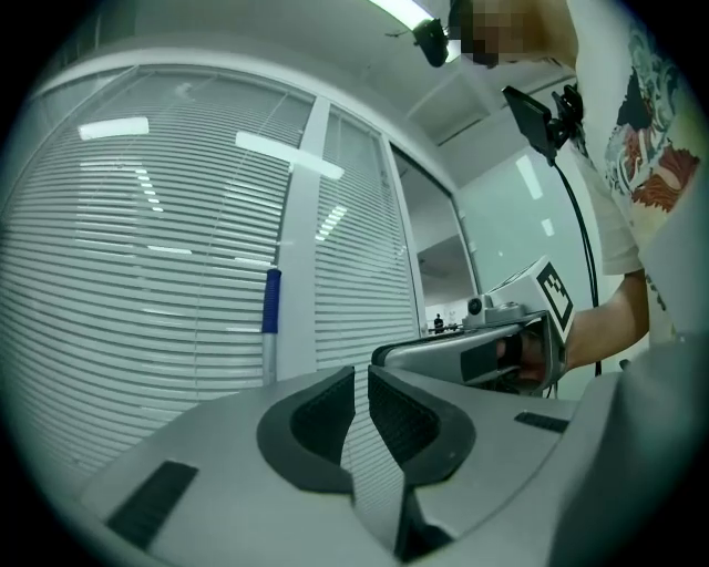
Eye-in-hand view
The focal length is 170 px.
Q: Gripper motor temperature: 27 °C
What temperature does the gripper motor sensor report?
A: 27 °C
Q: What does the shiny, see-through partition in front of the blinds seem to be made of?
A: It seems to be made of glass, since it reflects the ceiling lights.
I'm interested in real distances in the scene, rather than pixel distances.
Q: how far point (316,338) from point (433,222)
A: 231.6 cm
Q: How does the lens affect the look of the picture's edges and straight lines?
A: The wide fisheye view bends straight lines and leaves the corners dark.
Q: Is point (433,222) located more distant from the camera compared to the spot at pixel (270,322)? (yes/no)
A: yes
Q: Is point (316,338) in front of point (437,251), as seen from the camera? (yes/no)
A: yes
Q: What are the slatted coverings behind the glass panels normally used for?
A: Blocking light and giving privacy
